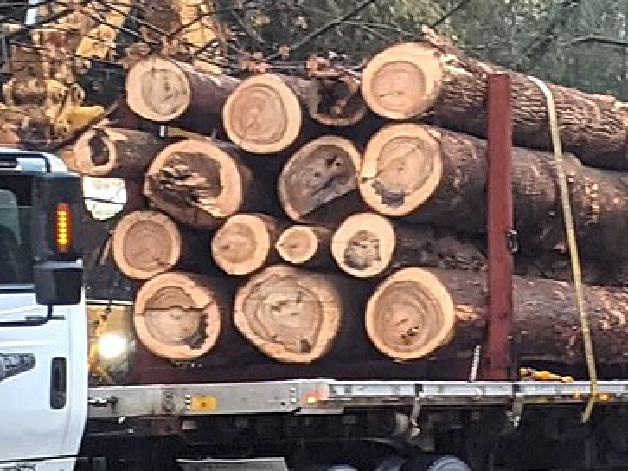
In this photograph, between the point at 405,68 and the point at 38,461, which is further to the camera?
the point at 405,68

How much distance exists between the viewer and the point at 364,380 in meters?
12.3

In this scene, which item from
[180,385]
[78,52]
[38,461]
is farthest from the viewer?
[78,52]

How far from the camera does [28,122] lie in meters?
13.7

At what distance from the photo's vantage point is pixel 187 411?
11000mm

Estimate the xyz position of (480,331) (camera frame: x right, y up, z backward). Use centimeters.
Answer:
(103, -59, -1236)

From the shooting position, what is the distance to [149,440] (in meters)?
11.3

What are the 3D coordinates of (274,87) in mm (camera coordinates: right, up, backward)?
(-240, 894, -12154)

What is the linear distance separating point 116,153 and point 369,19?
7.02m

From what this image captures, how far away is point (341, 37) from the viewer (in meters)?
18.5

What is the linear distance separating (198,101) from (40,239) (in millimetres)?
3332

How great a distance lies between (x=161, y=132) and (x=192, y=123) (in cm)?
26

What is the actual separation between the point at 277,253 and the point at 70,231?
3.12 m

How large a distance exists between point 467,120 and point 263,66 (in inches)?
84.1

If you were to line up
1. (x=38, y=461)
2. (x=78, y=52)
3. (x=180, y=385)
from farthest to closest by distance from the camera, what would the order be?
(x=78, y=52), (x=180, y=385), (x=38, y=461)

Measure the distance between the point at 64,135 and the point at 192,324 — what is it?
79.4 inches

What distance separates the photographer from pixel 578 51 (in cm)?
2691

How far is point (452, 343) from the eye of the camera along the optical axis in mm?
12123

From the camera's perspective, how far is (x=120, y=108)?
1264cm

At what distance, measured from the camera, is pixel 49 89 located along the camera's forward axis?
14.0 m

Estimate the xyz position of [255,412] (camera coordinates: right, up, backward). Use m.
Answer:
(-0.32, -0.96, -10.85)

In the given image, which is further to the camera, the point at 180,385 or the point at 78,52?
the point at 78,52

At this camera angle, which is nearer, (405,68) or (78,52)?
(405,68)
